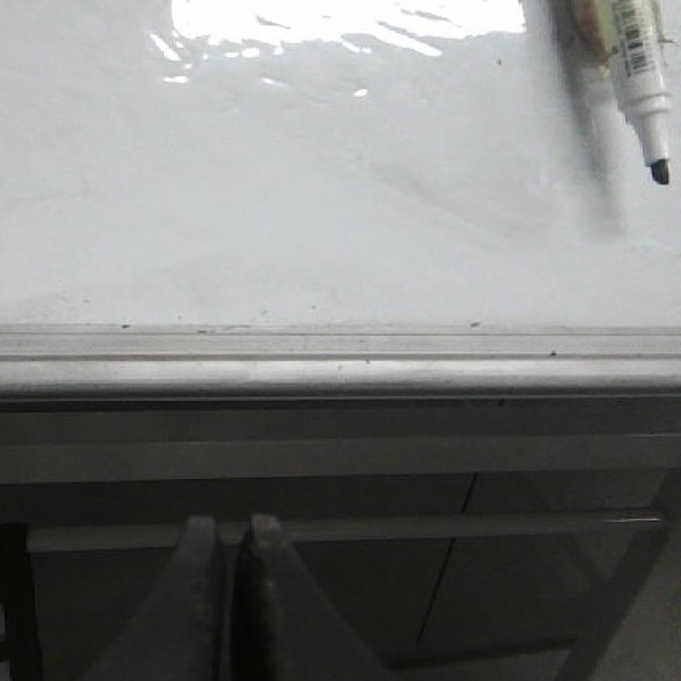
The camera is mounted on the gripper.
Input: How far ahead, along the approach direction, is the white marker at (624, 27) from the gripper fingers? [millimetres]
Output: Approximately 172 millimetres.
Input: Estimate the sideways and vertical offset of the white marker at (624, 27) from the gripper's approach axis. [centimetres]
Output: Move the gripper 12.6 centimetres to the right and 7.9 centimetres up.
